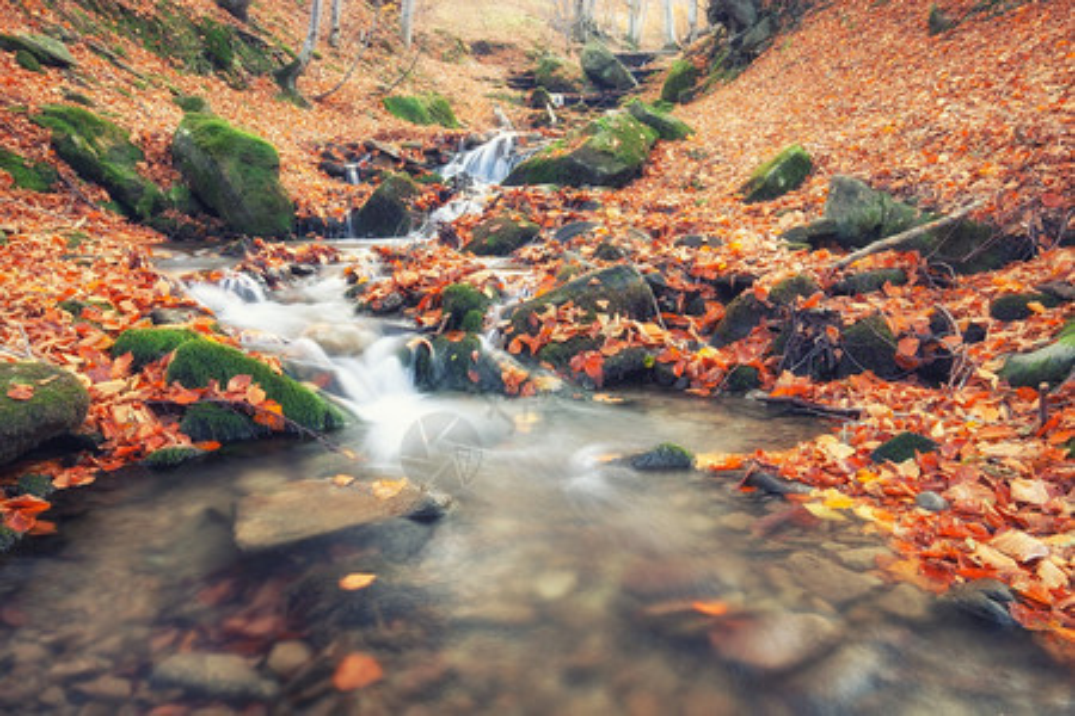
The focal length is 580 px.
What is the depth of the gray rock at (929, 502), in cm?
291.8
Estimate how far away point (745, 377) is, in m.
5.332
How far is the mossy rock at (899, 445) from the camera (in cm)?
344.9
